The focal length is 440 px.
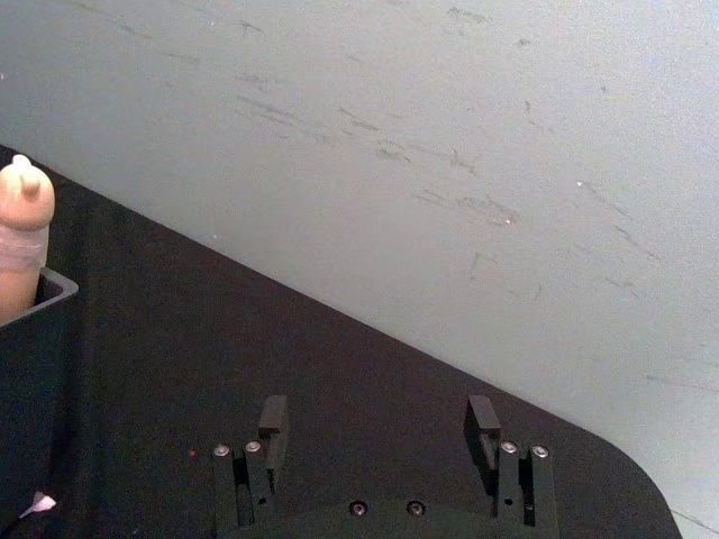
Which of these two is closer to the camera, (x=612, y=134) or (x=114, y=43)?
(x=612, y=134)

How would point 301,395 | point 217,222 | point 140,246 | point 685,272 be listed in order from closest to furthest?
point 301,395
point 685,272
point 140,246
point 217,222

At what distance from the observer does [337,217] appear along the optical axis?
0.42 meters

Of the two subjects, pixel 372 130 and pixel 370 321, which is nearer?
pixel 372 130

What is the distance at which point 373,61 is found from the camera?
36.5 cm

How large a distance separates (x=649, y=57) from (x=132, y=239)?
458mm

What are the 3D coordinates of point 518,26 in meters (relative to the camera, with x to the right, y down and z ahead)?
(0.121, -0.183, 0.330)

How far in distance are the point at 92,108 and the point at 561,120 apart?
0.45 m

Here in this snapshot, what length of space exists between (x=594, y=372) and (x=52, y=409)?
0.42 metres

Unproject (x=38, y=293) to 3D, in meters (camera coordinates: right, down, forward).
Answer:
(-0.118, 0.009, 0.162)

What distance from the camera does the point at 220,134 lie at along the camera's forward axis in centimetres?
42.5

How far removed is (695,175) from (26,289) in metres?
0.42

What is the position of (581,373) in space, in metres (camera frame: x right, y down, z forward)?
(0.210, 0.097, 0.411)

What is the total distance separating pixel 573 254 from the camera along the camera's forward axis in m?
0.38

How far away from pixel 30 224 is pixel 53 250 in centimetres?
27.1

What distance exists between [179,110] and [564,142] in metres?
0.35

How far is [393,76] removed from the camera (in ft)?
1.20

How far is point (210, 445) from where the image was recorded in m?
0.27

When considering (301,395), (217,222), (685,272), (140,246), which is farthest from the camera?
(217,222)

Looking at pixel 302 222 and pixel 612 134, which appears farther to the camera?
pixel 302 222

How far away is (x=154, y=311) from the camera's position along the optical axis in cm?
34.8

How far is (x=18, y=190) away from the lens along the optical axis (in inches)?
5.37

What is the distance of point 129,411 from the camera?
268 millimetres
